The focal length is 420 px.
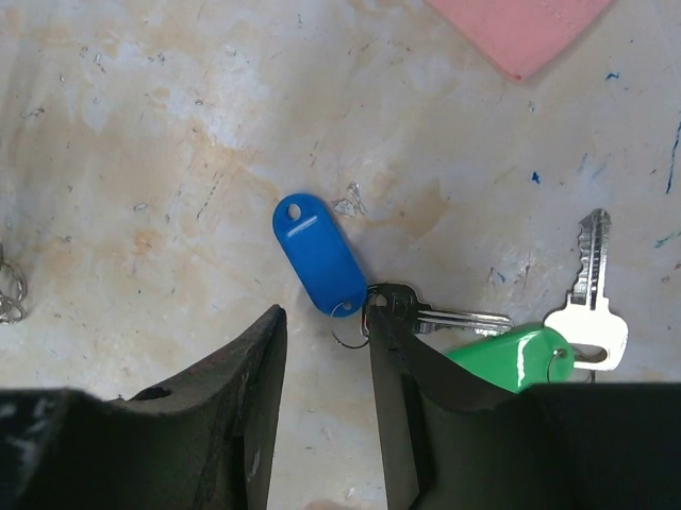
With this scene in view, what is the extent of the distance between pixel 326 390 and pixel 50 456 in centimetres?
14.2

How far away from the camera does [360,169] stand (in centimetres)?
14.6

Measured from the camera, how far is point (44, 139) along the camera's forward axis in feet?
0.570

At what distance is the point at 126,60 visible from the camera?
158 millimetres

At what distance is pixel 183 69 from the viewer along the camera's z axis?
0.503 feet

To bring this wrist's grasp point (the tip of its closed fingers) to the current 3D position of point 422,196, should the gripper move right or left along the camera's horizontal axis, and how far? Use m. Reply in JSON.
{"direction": "right", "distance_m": 0.032}

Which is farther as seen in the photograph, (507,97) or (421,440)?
(507,97)

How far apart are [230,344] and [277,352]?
0.64 inches

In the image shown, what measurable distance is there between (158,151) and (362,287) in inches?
3.78

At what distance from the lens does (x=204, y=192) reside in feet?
0.529

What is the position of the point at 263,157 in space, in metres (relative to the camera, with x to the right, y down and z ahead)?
(-0.028, -0.037, 0.153)

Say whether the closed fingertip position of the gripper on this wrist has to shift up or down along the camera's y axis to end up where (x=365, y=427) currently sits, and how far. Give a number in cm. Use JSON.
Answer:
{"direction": "down", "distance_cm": 4.7}

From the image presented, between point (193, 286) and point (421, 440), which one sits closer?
point (421, 440)

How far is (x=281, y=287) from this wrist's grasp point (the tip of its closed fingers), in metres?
0.024

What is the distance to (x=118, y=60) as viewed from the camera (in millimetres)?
159

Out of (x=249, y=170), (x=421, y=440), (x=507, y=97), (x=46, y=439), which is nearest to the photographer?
(x=46, y=439)

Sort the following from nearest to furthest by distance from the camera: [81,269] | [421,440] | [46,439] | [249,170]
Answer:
[46,439], [421,440], [249,170], [81,269]

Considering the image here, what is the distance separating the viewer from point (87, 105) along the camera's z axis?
0.544 ft

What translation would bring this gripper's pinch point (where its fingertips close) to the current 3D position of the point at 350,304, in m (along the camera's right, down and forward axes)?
(0.007, -0.003, 0.004)

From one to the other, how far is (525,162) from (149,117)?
138mm

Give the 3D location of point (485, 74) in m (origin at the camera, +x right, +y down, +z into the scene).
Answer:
(0.046, -0.058, 0.131)

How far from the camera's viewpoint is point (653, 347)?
0.135 m

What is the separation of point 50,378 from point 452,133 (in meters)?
0.213

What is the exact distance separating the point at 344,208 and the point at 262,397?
78 mm

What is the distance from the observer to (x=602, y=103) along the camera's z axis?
12.5cm

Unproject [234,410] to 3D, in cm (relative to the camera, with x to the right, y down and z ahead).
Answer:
(-1.8, 2.5, 6.9)
